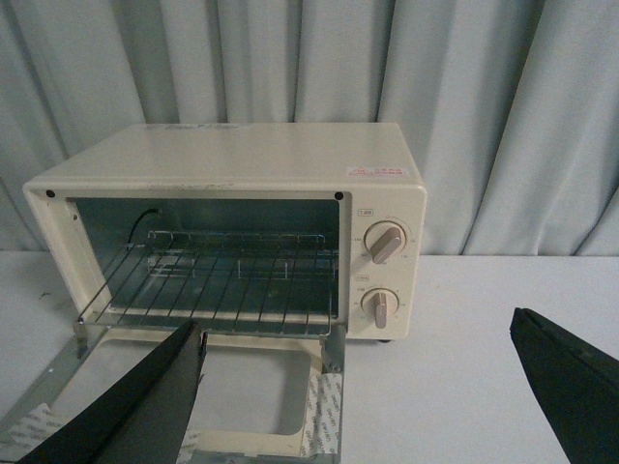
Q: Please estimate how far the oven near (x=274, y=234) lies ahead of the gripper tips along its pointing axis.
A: about 39.5 cm
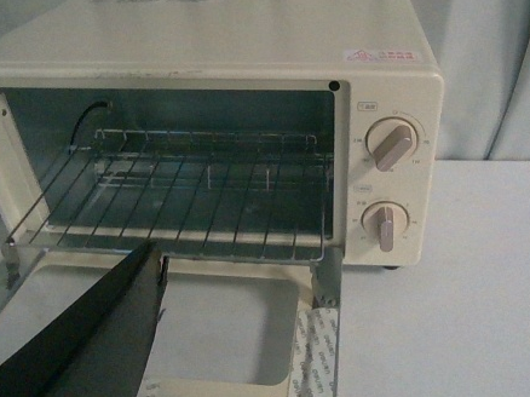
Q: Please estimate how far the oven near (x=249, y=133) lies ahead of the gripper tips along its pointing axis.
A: about 39.4 cm
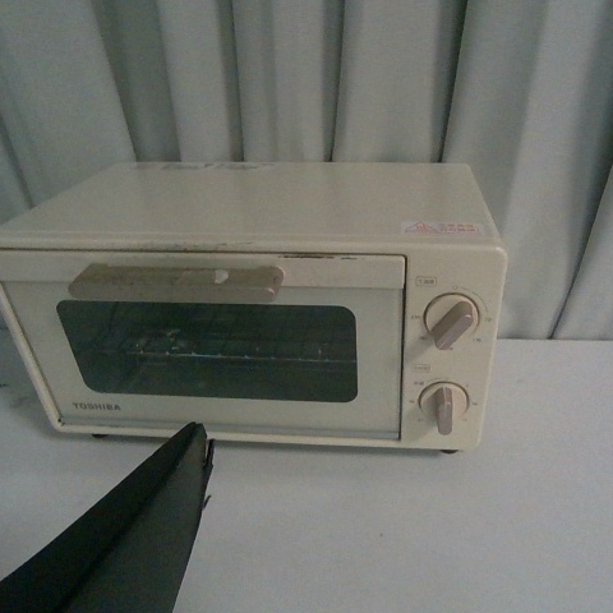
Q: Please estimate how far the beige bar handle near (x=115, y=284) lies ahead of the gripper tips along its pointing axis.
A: about 20.8 cm
